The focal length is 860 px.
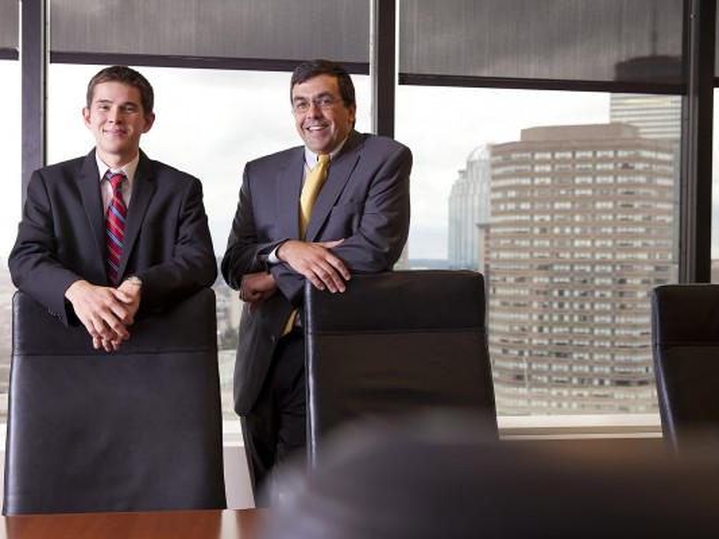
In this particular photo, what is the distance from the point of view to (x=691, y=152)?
15.8 feet

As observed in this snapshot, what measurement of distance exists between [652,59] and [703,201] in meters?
0.84

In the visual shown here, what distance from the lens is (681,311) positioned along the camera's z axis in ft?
8.14

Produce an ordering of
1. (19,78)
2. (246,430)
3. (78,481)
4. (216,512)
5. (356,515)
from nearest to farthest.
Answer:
(356,515), (216,512), (78,481), (246,430), (19,78)

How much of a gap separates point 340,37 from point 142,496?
2.97m

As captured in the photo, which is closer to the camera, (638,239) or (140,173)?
(140,173)

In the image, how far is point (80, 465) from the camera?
6.97ft

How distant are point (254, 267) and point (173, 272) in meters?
0.51

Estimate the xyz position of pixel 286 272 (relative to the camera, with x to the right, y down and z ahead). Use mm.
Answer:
(-238, 11, 2797)

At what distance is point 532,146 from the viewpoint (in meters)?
4.68

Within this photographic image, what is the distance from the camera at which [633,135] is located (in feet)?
15.7

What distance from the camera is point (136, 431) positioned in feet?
7.06

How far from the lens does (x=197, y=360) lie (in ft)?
7.34

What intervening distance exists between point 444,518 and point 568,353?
4590mm

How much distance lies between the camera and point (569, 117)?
470 cm

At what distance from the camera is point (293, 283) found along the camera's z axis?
277cm

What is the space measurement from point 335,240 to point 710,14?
3.05 m

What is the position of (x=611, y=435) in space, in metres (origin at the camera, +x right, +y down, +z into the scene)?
(1.33, 0.88, 4.51)

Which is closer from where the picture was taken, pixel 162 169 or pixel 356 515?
pixel 356 515

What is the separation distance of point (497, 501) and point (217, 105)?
4.22 metres

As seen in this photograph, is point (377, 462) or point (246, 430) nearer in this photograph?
point (377, 462)

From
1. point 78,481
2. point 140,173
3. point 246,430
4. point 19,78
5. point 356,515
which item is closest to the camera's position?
point 356,515

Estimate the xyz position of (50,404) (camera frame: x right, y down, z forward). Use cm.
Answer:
(-78, 34, 216)
